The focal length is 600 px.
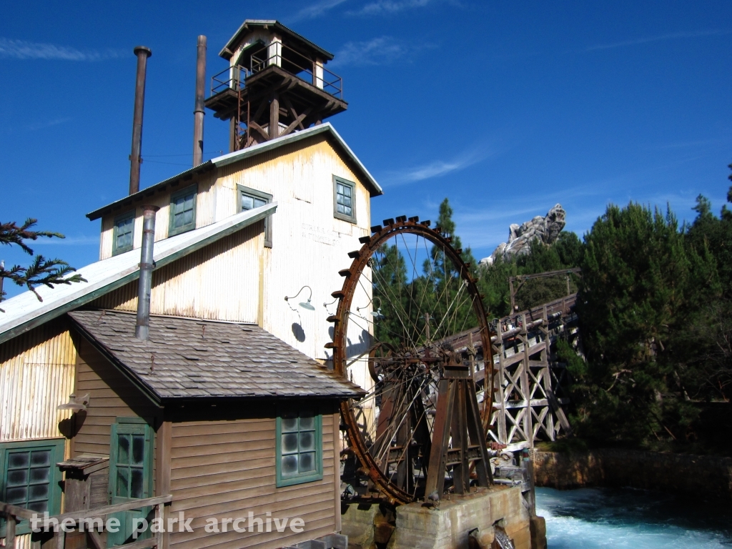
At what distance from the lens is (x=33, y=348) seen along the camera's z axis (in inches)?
324

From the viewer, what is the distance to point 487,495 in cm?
1178

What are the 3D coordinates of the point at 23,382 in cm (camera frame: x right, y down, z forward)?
(-457, 145, 807)

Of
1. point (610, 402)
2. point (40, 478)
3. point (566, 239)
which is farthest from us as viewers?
point (566, 239)

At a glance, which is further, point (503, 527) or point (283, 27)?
point (283, 27)

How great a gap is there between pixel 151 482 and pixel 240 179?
7.58 metres

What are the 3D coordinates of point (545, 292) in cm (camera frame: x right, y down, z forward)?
(1227, 124, 4119)

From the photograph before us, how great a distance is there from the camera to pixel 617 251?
74.1 ft

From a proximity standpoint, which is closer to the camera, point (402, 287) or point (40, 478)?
point (40, 478)

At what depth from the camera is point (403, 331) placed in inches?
512

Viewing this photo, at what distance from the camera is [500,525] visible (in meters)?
11.7

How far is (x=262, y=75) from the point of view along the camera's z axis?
16859 millimetres

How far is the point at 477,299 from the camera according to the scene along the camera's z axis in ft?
51.4

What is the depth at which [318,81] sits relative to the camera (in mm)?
18453

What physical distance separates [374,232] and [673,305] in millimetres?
13369

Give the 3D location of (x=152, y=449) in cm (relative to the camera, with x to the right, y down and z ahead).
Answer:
(-260, 214, 736)

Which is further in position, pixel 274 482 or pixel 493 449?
pixel 493 449

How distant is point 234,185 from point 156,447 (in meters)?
7.10

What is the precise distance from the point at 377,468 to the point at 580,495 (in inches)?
459

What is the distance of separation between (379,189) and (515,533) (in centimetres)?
909

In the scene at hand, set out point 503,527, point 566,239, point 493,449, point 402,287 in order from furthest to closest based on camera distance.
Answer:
point 566,239 → point 402,287 → point 493,449 → point 503,527

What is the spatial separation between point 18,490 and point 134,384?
93.3 inches

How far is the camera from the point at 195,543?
7.54m
